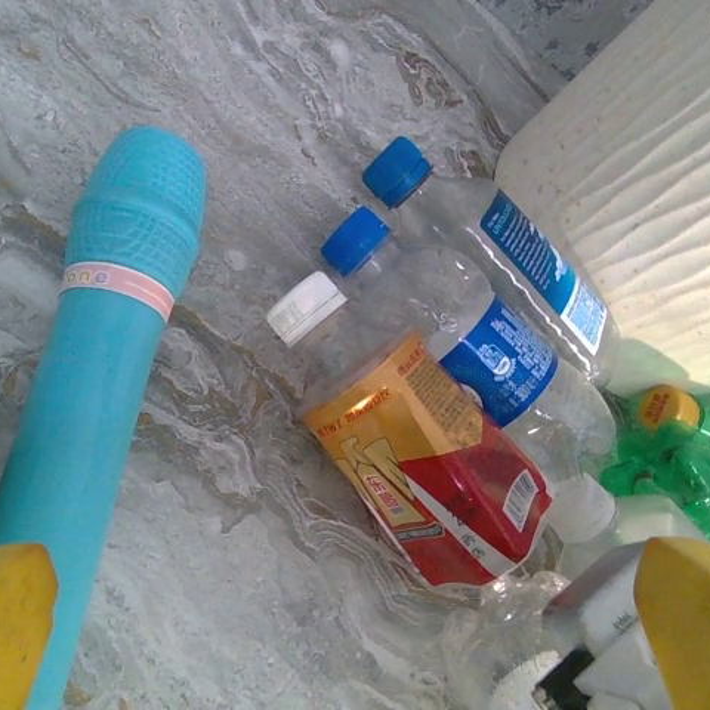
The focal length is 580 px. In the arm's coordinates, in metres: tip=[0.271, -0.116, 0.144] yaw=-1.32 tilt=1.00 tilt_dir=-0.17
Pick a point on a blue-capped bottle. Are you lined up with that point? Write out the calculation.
Blue-capped bottle: at (536, 274)
Where the gripper would land if lowered vertically: (134, 598)
Error right in the picture ~ 0.154 m
Error up in the picture ~ 0.144 m
Picture right, in the arm's axes = (cos(yaw), sin(yaw)) = (cos(-1.32), sin(-1.32)) = (0.248, -0.969)
Picture up, in the arm's axes = (-sin(yaw), cos(yaw)) = (0.969, 0.248)
Move = error right * picture right + error up * picture up = 0.154 * (0.248, -0.969) + 0.144 * (0.969, 0.248) = (0.178, -0.114) m
Goal = tip + move = (0.271, -0.116) + (0.178, -0.114) = (0.449, -0.230) m
Length of the move = sqrt(0.178**2 + (-0.114)**2) = 0.211 m
Lined up (within 0.02 m)? 0.211 >= 0.02, so no
